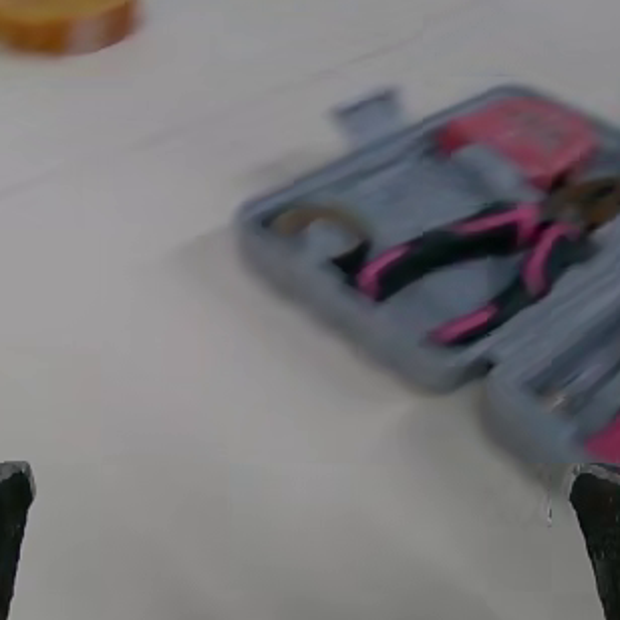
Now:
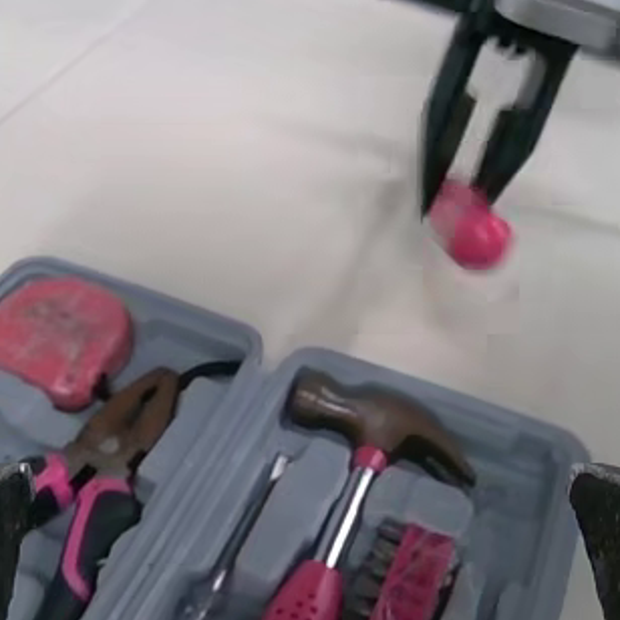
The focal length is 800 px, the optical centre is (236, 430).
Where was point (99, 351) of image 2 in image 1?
[567, 154]
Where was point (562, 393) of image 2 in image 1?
out of view
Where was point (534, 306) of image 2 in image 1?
out of view
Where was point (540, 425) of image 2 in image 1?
out of view
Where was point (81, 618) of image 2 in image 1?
[537, 302]
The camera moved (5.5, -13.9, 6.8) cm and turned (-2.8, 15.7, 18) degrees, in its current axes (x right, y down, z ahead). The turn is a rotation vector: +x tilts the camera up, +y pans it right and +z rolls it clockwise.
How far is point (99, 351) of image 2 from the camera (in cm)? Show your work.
Match in image 1: (567, 154)
Lens distortion: small
With the camera's turn undone = (567, 154) rotated by (2.8, -15.7, -18) degrees = (237, 74)
Parallax in y = 74 - 351 = -277 px
Pixels from centre = 74 - 430 = -356 px
Depth = (focal length * move down - pixels from centre * move ahead) / parallax = (800 * (-13.9) - (-356) * 6.8) / (-277) = (-11120 - (-2420.8)) / (-277) = -8699.2 / (-277) = 31.4 cm
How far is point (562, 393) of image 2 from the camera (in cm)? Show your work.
Match in image 1: out of view, so can't triangulate
Depth ≈ 33.3 cm
